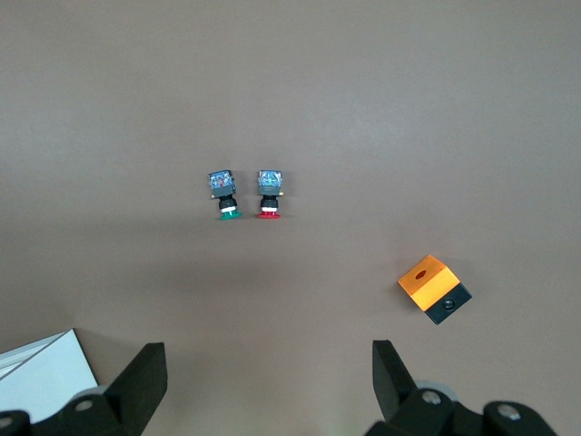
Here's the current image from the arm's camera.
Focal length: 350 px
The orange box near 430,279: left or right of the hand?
right
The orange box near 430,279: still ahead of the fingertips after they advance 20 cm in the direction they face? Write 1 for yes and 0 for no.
1
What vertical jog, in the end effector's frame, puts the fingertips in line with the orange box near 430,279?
down by 7.3 cm
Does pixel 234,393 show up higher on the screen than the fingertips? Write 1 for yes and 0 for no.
0
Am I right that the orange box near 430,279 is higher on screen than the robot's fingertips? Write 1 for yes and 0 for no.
1
